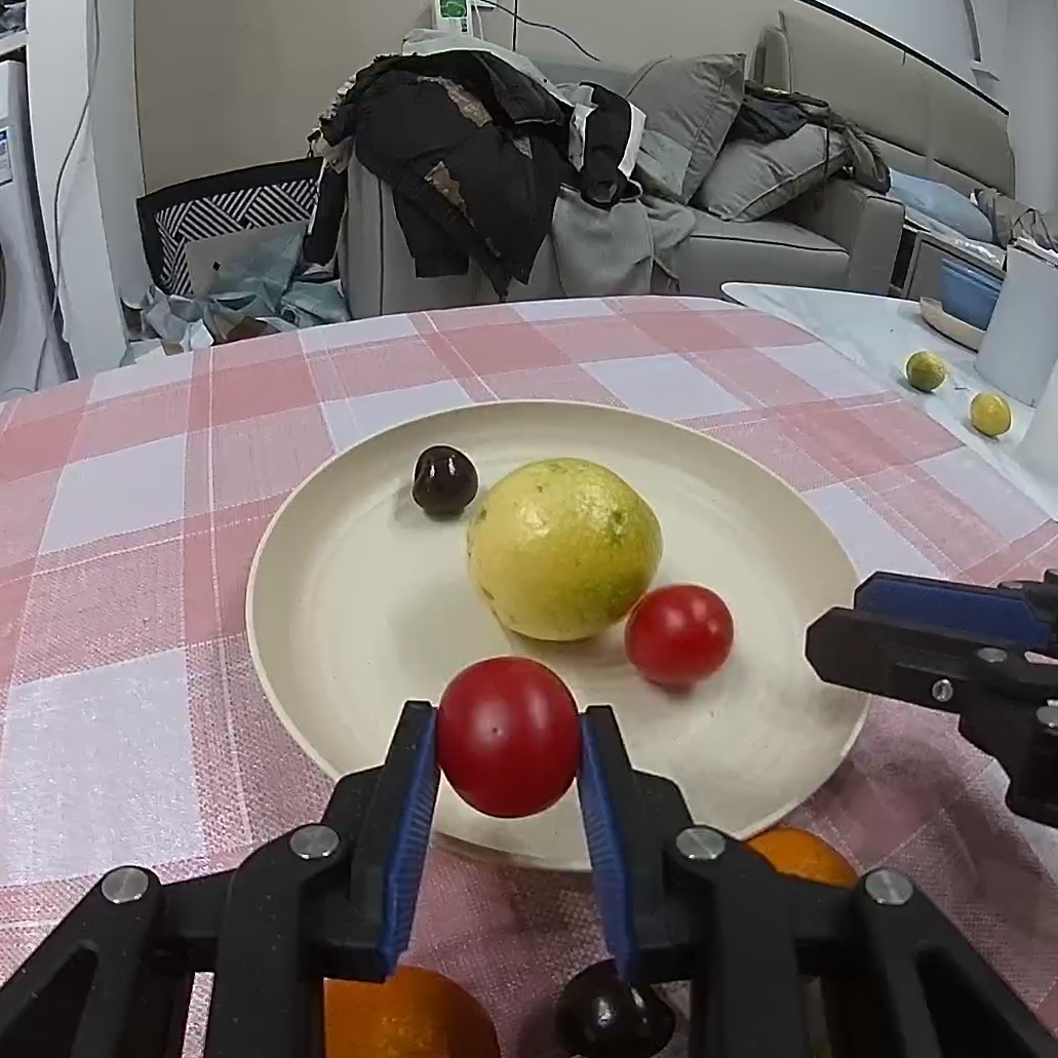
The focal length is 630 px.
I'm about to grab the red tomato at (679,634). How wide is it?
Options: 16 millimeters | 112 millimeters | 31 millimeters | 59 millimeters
31 millimeters
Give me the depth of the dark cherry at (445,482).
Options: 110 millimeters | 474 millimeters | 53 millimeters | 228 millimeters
228 millimeters
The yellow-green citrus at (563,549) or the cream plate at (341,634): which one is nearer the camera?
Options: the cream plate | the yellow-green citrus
the yellow-green citrus
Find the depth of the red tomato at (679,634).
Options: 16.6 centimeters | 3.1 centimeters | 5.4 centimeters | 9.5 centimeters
16.6 centimeters
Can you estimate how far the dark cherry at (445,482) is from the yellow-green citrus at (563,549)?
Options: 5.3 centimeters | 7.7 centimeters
7.7 centimeters
